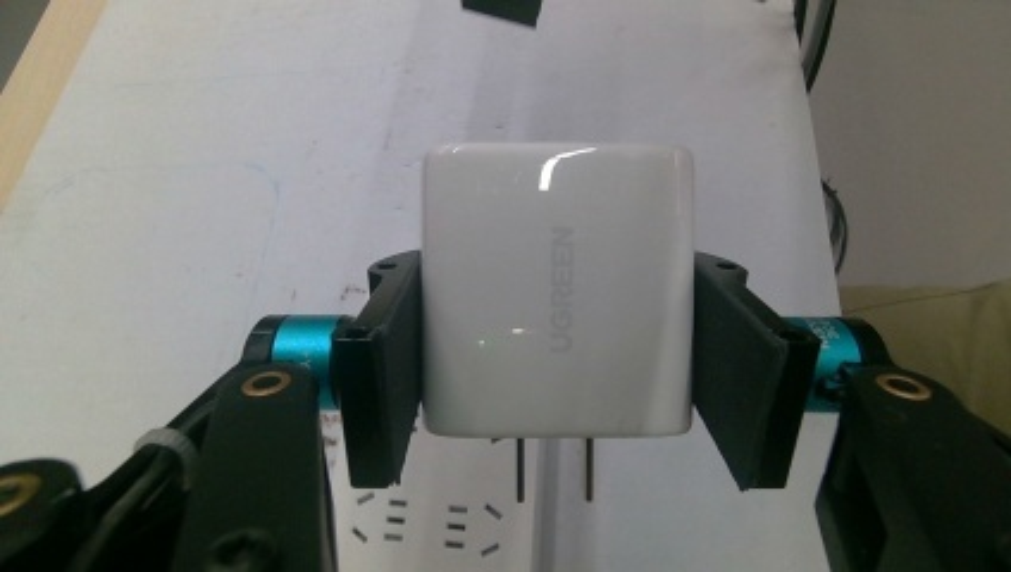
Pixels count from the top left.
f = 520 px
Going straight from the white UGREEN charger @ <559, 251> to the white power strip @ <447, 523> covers 149mm.
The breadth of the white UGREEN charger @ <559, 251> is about 47mm.
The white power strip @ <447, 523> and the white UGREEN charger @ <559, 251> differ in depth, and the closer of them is the white UGREEN charger.
